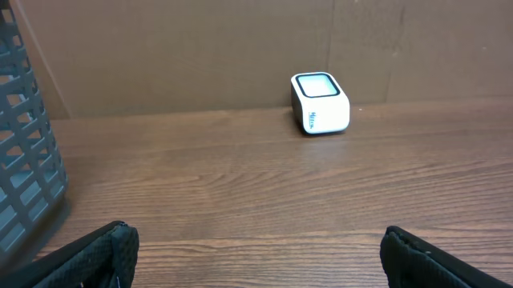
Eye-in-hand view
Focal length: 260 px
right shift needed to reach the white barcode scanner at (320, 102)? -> yes
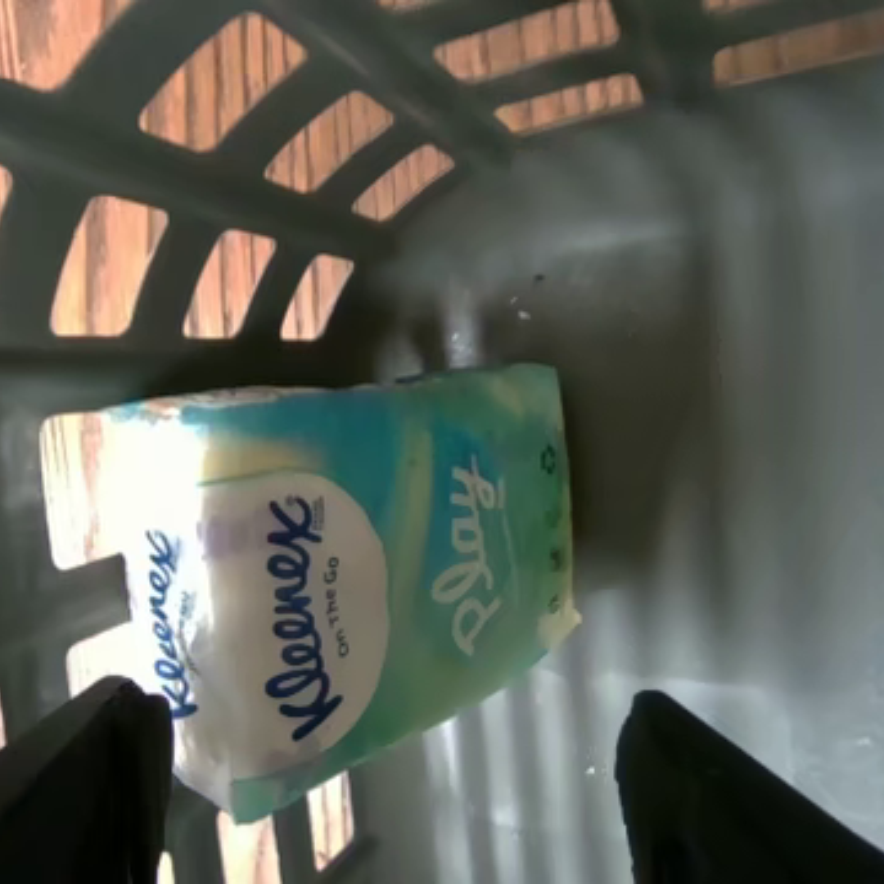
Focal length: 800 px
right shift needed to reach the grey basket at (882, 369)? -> yes
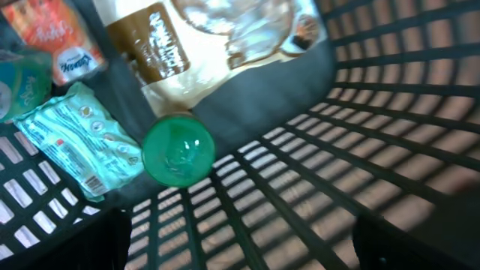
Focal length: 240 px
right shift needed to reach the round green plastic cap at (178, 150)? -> no
